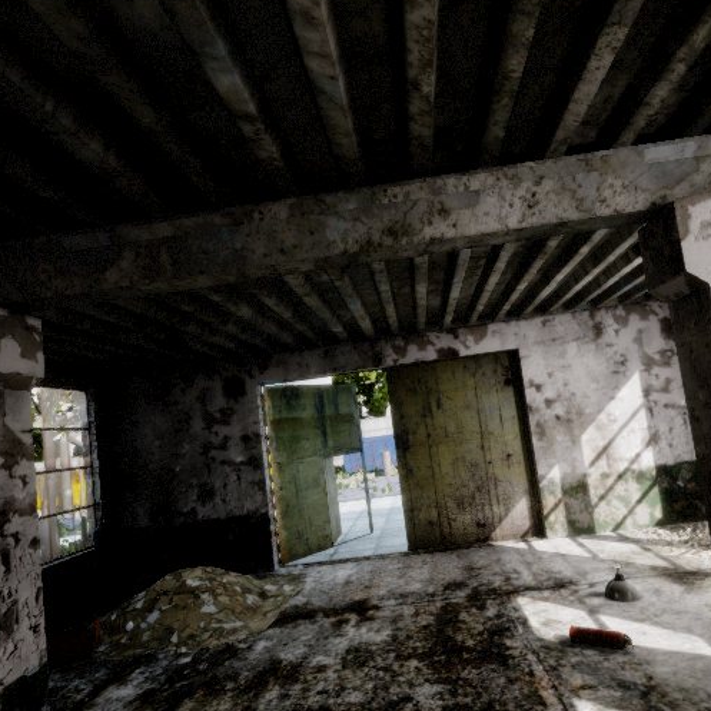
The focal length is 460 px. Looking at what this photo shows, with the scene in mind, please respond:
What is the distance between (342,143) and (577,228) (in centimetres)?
189

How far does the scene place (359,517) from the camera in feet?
47.5

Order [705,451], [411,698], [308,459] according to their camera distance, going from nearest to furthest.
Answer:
1. [705,451]
2. [411,698]
3. [308,459]

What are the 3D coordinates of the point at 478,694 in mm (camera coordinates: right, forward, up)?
(1157, 3975, -3188)

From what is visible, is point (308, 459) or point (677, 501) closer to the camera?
point (677, 501)

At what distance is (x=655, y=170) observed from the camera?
3.25 metres

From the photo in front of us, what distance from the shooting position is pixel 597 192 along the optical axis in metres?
3.32

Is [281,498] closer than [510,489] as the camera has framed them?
No

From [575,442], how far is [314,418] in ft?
19.1

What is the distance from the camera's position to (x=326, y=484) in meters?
10.8

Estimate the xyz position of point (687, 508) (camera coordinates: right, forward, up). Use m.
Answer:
(6.55, 8.26, -3.02)

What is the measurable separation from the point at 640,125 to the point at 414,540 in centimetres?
816

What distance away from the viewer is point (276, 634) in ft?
20.0

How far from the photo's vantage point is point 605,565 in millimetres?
6677

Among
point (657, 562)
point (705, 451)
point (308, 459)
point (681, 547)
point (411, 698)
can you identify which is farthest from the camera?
point (308, 459)

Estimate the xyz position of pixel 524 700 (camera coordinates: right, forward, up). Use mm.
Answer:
(1522, 3774, -3111)

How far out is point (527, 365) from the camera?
9.14 meters

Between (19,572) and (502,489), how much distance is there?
25.9ft

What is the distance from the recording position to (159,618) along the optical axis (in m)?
6.72

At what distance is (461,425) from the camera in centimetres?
943

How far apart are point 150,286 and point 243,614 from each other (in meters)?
5.42

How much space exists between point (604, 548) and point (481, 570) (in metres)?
2.27

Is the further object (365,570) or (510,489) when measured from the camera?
(510,489)
